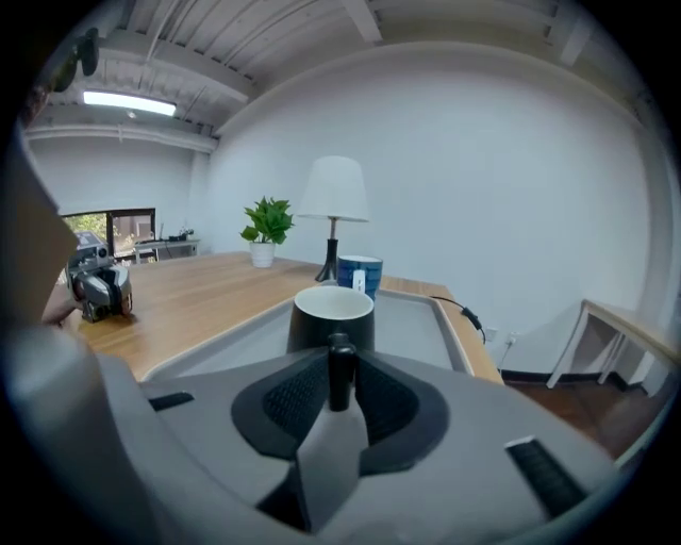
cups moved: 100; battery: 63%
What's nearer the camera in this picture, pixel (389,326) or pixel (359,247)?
Pixel (389,326).
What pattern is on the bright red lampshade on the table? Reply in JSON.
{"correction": "The lampshade is white, not bright red.", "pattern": "none visible, it looks plain"}
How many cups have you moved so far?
I have moved 100 cups so far.
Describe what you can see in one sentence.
A gripper is in front of a dark cup with a pale inside, with a blue mug, a grey tray, a white-shaded lamp and a potted plant on a wooden table in a white-walled room.
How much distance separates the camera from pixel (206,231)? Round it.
Somewhere near 84 in.
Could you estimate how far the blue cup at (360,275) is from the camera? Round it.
About 9 in.
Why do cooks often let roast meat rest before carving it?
Resting helps the meat hold on to its juices when it is cut.
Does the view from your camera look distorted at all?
Yes, it has a strong wide-angle curve, with black corners around the picture.
